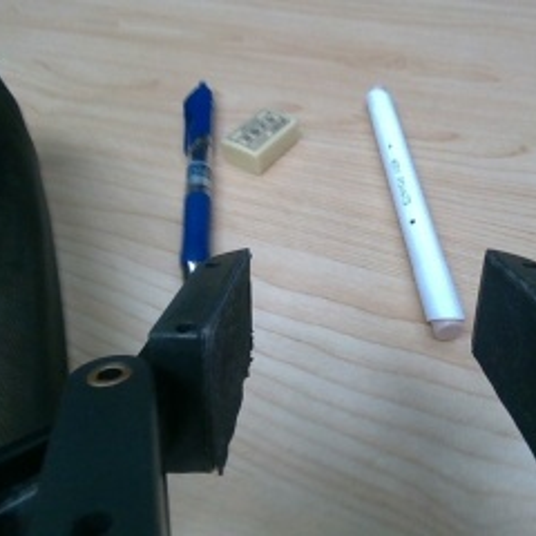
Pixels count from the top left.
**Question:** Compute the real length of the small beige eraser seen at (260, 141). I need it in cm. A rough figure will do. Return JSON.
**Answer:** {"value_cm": 4}

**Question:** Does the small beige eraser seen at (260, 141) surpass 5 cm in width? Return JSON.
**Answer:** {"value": false}

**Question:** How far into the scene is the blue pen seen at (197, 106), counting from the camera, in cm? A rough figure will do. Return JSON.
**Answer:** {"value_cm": 25}

